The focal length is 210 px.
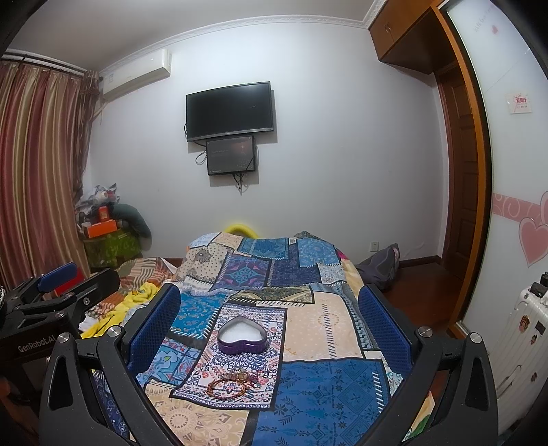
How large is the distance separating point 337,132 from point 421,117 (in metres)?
0.97

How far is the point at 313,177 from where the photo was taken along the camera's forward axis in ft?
5.46

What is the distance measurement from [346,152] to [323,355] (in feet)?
5.29

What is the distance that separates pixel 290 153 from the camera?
5.345ft

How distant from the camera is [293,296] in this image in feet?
1.95

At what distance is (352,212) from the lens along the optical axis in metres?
1.71

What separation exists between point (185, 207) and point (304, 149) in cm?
113.9

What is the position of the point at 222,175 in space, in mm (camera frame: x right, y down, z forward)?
(-368, -425, 1705)

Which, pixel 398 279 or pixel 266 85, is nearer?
pixel 266 85

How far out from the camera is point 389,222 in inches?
67.38

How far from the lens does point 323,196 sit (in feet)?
5.57

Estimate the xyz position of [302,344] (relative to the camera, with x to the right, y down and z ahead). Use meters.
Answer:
(0.076, 0.250, 0.399)

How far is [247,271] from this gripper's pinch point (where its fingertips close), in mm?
750

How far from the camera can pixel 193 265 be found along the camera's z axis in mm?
855

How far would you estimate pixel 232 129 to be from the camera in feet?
5.04

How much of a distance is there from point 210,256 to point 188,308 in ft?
1.32

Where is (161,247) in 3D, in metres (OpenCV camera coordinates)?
(-1.040, 0.206, 1.894)

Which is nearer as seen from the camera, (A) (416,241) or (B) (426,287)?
(B) (426,287)

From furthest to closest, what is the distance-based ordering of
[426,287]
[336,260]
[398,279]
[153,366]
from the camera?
[398,279], [426,287], [336,260], [153,366]

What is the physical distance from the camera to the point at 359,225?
5.703 feet

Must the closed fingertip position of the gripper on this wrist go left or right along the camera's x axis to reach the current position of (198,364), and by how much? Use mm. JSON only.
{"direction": "left", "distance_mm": 139}

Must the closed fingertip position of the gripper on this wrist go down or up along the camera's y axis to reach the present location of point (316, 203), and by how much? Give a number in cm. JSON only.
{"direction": "up", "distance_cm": 22.6}

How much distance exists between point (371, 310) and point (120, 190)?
2347 millimetres

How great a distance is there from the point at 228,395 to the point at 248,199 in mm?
1566

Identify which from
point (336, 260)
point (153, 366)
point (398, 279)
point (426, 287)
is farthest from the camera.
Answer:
point (398, 279)

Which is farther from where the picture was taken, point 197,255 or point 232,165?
point 232,165

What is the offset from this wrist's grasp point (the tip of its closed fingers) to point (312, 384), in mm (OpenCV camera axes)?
(72, 217, 137)
